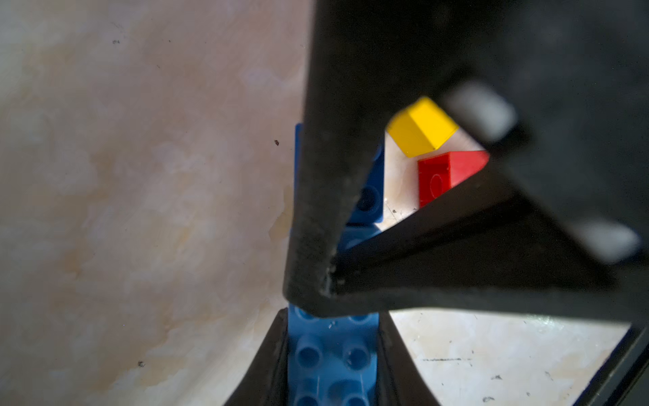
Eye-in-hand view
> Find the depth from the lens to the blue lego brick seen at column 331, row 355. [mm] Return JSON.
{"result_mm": 76}
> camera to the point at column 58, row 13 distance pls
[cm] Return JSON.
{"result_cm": 12.0}
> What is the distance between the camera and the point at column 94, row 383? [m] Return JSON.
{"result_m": 0.125}
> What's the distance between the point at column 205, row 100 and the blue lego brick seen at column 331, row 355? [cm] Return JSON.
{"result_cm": 13.2}
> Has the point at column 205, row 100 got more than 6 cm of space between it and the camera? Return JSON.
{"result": true}
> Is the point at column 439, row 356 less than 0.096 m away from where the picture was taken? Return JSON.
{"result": false}
